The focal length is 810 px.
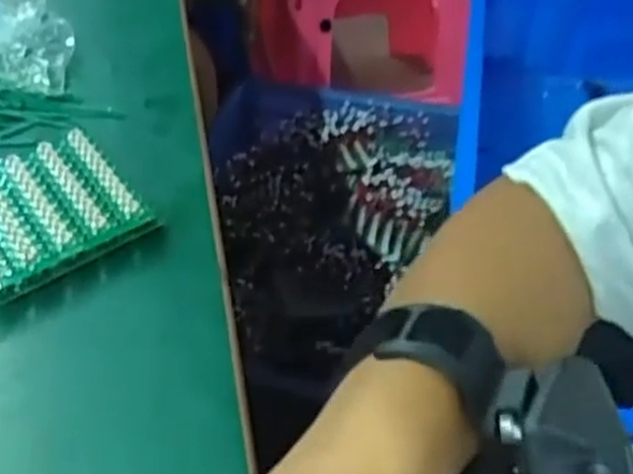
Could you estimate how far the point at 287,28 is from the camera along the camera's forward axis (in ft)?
4.20

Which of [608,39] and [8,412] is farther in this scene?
[608,39]

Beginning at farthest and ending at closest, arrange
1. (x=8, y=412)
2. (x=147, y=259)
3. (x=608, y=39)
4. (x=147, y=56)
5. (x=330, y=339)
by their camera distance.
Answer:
(x=608, y=39) > (x=330, y=339) > (x=147, y=56) > (x=147, y=259) > (x=8, y=412)

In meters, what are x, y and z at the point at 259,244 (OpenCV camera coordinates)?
(-0.066, 0.008, 0.909)

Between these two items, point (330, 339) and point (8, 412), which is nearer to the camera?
point (8, 412)

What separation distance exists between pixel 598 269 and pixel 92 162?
25.0cm

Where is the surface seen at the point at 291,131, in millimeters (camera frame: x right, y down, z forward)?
(-35, -142, 1080)

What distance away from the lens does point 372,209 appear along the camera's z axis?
0.94 metres

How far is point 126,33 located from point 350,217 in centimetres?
44.0

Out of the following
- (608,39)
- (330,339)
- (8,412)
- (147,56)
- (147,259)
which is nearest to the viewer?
(8,412)

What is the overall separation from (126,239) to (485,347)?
189 millimetres

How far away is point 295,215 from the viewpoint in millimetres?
928

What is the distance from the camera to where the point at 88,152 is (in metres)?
0.42

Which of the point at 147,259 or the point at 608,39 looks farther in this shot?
the point at 608,39

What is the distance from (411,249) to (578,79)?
0.40m

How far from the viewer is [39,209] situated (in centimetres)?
39.5

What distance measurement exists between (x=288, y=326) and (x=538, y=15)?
533mm

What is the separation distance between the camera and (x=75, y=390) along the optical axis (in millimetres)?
350

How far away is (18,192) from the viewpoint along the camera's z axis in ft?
1.32

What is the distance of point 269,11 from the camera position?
1.23 meters

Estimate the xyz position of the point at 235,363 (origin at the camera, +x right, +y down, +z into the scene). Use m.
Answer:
(-0.037, 0.056, 0.364)

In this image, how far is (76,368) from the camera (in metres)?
0.36

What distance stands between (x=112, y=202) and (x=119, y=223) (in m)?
0.01
